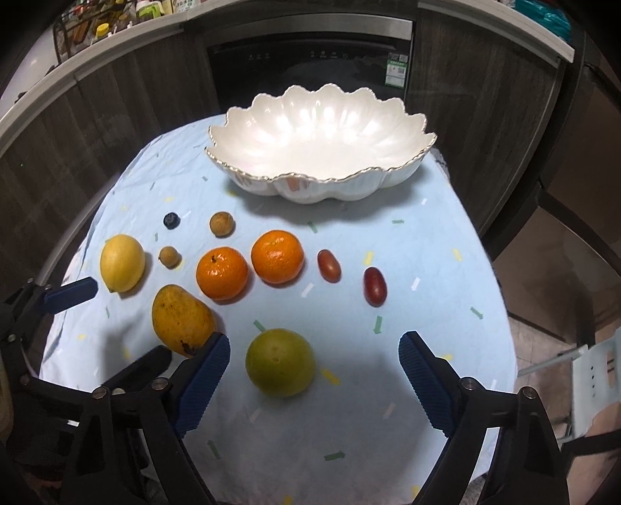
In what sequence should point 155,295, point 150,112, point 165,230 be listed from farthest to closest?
point 150,112 > point 165,230 > point 155,295

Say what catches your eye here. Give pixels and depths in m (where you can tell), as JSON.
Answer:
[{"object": "green citrus", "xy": [279, 361], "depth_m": 0.134}, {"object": "white chair", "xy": [594, 372]}]

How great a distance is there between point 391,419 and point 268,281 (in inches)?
5.82

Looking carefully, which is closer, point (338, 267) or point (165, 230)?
point (338, 267)

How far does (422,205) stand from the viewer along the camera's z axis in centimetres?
24.9

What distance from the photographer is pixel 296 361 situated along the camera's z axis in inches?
5.39

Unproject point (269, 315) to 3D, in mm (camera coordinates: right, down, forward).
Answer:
(-37, 39, 193)

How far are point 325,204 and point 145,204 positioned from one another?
26.2cm

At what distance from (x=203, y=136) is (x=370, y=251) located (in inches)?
15.18

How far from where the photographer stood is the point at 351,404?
0.497ft

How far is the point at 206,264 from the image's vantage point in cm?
18.3

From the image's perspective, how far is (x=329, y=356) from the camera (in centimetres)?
17.3

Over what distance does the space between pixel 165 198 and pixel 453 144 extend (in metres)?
0.593

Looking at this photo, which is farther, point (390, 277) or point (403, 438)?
point (390, 277)

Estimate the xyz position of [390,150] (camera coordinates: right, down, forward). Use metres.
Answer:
(0.106, -0.163, 0.292)

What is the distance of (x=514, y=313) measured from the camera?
0.599 m

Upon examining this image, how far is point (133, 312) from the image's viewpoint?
19.4 cm

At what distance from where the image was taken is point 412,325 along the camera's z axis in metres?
0.181
